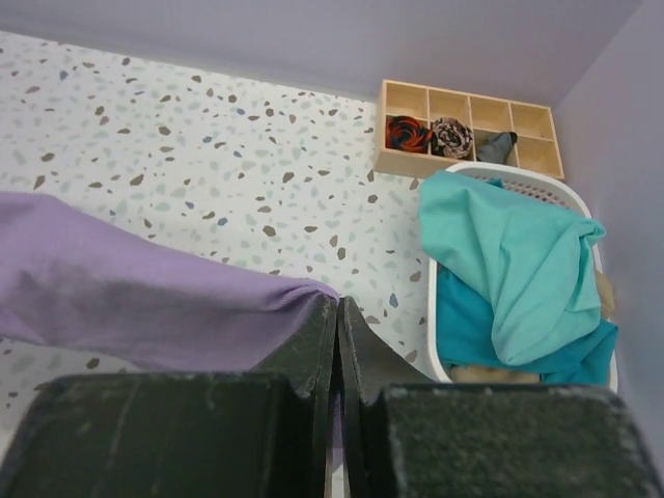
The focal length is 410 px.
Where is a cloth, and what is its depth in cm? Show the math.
Pixel: (517, 248)
Edge pixels: (472, 178), (581, 336)
Span in pixels = √((581 - 472)² + (336 - 178)²) = 192 px
True span ≈ 22.7 cm
Distance from the camera = focal length × true span / span in pixels = 410 × 22.7 / 192 = 48.5 cm
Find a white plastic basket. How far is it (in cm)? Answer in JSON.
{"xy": [531, 184], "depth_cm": 62.0}
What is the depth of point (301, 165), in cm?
66.9
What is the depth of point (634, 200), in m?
0.524
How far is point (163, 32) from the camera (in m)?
0.701
